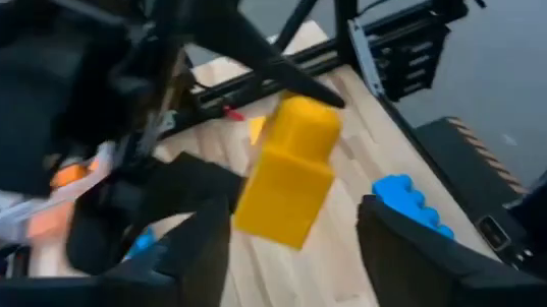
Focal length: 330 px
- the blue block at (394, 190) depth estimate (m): 0.503
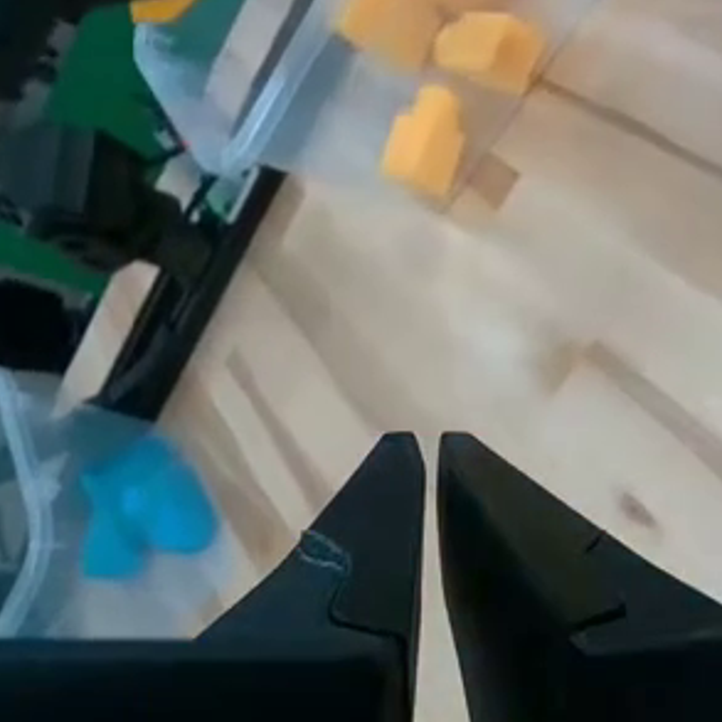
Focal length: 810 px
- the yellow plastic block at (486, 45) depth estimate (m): 0.426
